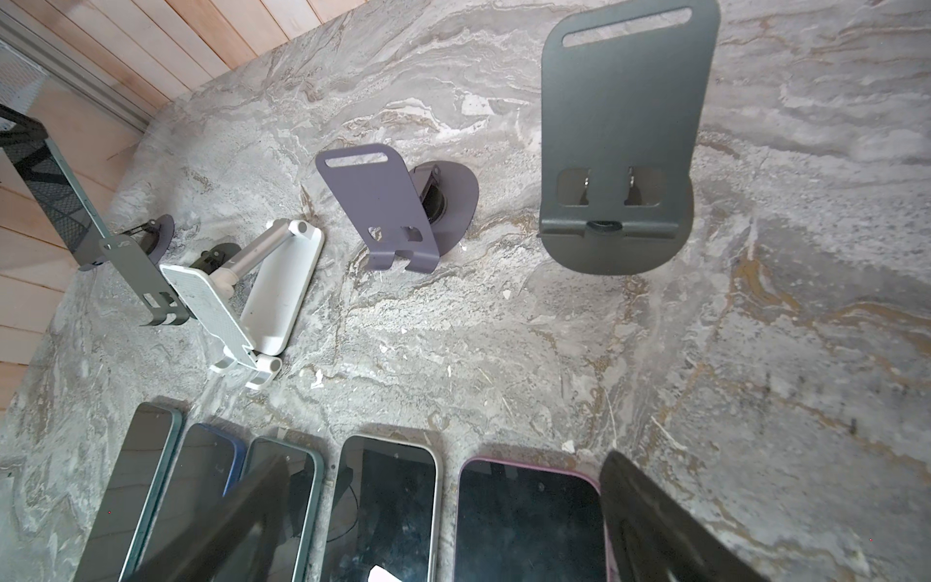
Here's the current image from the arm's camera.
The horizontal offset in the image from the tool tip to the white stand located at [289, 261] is 13.5 cm to the left.
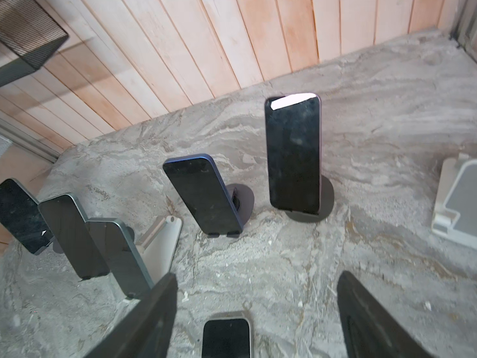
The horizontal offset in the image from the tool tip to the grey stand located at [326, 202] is 11.3 cm to the right.
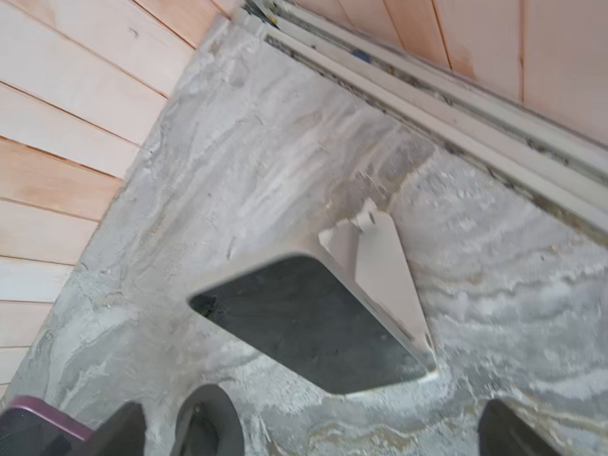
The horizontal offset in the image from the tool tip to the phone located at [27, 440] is 17.7 cm to the left.
